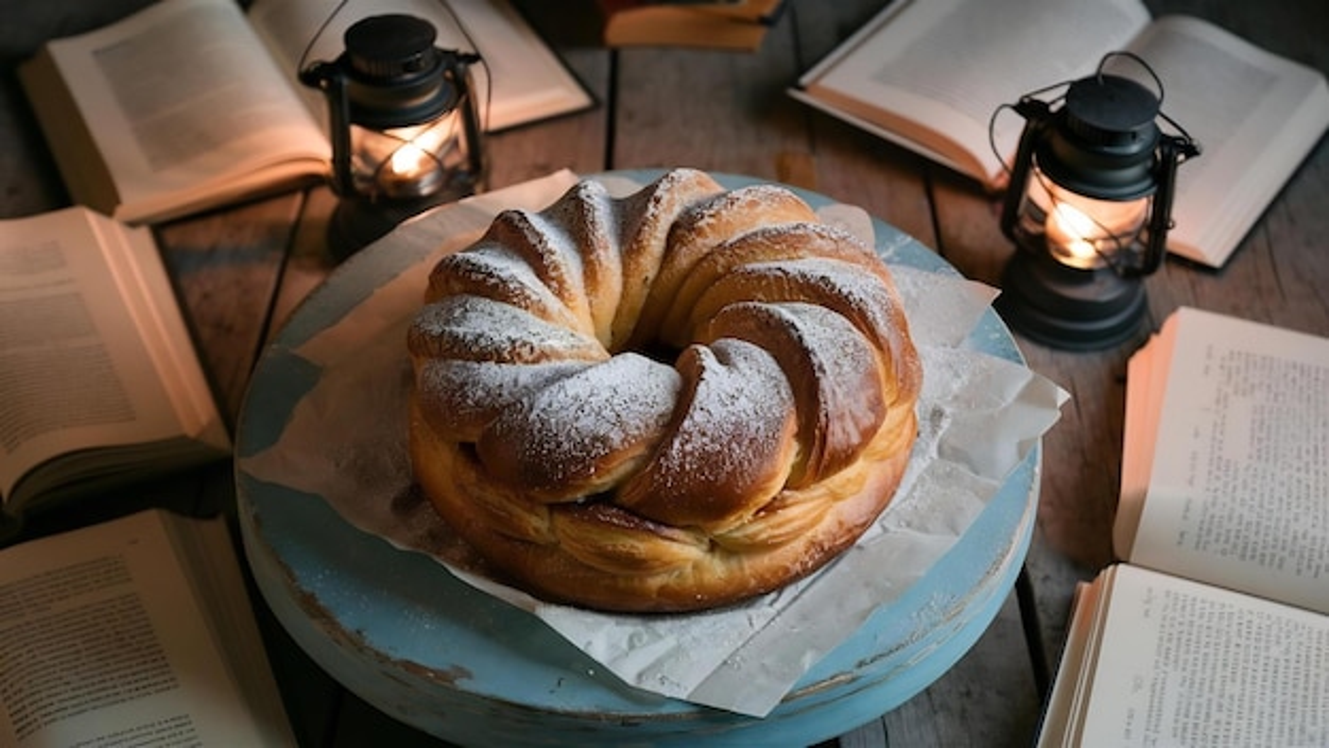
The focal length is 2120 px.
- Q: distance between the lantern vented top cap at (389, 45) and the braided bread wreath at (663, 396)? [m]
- approx. 0.355 m
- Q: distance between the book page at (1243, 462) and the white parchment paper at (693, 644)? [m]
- approx. 0.359 m
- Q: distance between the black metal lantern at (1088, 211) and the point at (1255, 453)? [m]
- approx. 0.170 m
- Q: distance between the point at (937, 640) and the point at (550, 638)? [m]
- approx. 0.178 m
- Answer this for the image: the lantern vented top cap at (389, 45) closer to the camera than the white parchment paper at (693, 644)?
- no
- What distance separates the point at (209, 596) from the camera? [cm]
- approx. 107.9 cm
